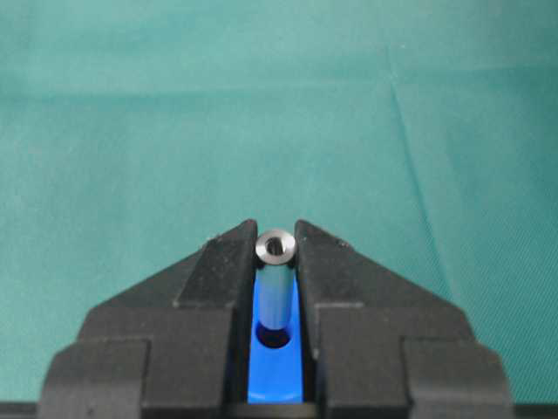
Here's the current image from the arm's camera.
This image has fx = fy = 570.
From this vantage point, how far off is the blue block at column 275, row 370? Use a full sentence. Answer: The range from the camera to the blue block at column 275, row 370 is 200 mm.
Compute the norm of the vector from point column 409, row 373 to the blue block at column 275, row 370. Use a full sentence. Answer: The direct distance between point column 409, row 373 and the blue block at column 275, row 370 works out to 127 mm.
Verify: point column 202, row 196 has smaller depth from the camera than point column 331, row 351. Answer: No
